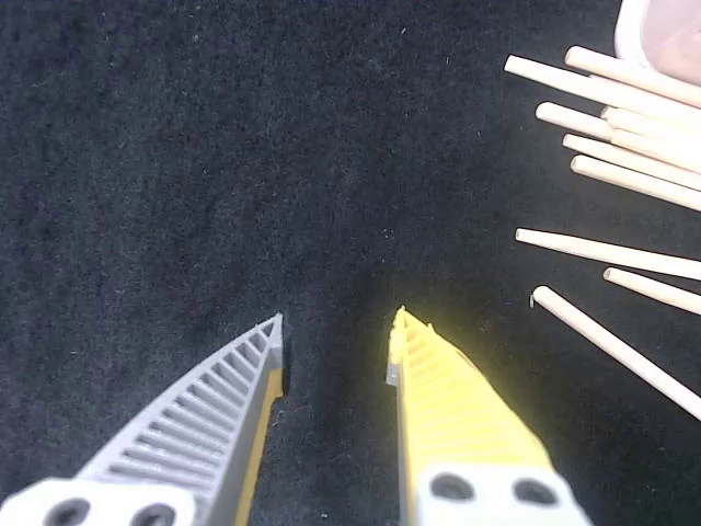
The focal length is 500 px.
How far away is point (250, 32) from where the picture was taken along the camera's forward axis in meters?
0.166

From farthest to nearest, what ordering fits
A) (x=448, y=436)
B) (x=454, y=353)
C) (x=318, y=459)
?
(x=318, y=459) > (x=454, y=353) > (x=448, y=436)

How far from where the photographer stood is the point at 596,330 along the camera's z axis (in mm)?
160

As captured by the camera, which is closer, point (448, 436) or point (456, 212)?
point (448, 436)

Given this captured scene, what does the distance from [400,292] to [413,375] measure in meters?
0.056

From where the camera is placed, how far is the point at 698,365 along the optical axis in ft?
0.528

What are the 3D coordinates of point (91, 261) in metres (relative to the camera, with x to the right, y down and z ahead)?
(-0.079, 0.002, 0.160)

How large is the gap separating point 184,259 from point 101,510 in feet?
0.335

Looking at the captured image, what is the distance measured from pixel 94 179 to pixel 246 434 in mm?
110

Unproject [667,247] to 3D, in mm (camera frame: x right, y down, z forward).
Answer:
(107, -3, 163)

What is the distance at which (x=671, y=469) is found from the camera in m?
0.159

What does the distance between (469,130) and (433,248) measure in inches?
1.60

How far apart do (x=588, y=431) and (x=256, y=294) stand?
115 mm

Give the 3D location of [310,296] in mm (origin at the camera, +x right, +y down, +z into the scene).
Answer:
(-9, 13, 161)

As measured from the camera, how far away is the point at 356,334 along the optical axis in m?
0.161

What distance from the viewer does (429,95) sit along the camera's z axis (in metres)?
0.166

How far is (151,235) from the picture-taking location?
161mm

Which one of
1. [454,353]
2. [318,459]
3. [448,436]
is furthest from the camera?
[318,459]

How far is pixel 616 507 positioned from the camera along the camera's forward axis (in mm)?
158

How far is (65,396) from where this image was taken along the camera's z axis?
158mm

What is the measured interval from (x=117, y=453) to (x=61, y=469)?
100 millimetres

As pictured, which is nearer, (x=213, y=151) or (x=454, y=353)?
(x=454, y=353)
